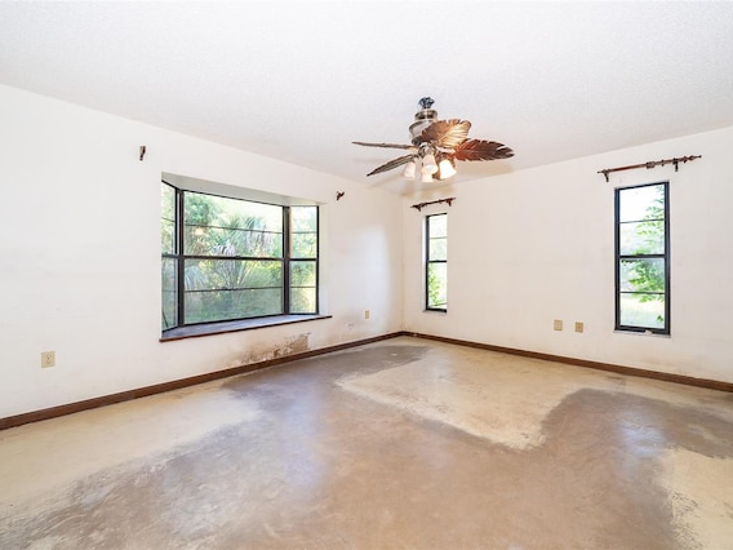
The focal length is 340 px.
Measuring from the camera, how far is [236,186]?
397 centimetres

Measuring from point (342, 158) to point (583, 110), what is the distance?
248 cm

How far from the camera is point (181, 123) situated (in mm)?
3255

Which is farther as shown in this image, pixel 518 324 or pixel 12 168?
pixel 518 324

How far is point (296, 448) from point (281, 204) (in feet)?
11.4

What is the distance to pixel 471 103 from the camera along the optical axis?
2765 mm

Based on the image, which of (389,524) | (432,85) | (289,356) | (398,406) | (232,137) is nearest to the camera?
(389,524)

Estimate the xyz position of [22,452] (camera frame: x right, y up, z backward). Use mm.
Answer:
(-2204, -1141, -2276)

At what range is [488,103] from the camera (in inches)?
109

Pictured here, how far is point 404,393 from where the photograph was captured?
325cm

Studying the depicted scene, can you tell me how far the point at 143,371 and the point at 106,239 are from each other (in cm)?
124

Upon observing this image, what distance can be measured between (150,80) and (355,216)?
3.10 metres

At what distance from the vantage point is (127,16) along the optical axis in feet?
6.25

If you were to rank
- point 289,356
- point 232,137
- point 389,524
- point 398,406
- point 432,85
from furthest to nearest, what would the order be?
point 289,356 → point 232,137 → point 398,406 → point 432,85 → point 389,524

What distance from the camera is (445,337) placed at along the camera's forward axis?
5.49 meters

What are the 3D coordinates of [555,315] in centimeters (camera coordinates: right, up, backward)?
(243, -52, -434)

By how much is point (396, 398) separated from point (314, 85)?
2659 millimetres

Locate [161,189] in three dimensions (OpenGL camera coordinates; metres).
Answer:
(-2.01, 0.85, -3.46)

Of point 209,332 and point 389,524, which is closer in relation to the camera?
point 389,524

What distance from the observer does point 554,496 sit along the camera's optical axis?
5.74ft

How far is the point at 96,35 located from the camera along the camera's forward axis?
206 cm

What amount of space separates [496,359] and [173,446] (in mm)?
3642

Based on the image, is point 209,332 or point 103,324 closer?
point 103,324
